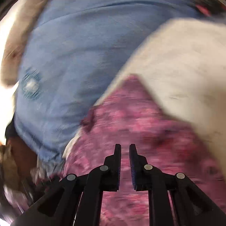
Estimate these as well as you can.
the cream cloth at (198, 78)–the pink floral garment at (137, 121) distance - 135 millimeters
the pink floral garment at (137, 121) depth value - 190 millimeters
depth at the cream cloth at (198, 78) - 124 millimeters
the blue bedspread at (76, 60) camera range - 304 millimeters
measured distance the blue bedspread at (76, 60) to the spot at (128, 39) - 174 millimeters
